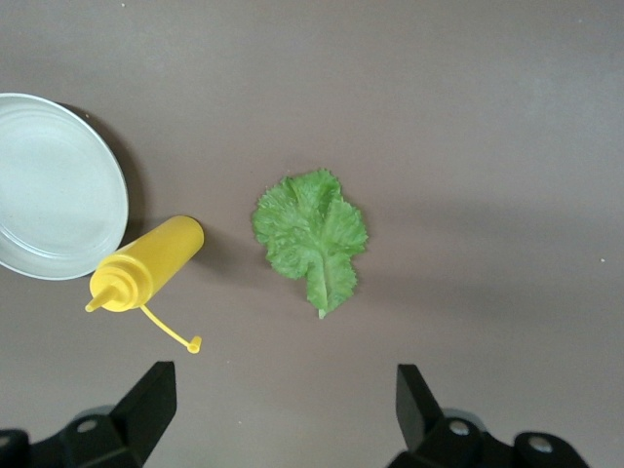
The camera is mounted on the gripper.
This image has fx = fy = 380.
### how far r the fingers from the yellow squeeze bottle
No need to be exact.
It measures 7 inches.

### How far must I push the gripper forward so the fingertips line up with the lettuce leaf? No need to be exact.
Looks like 10 inches.

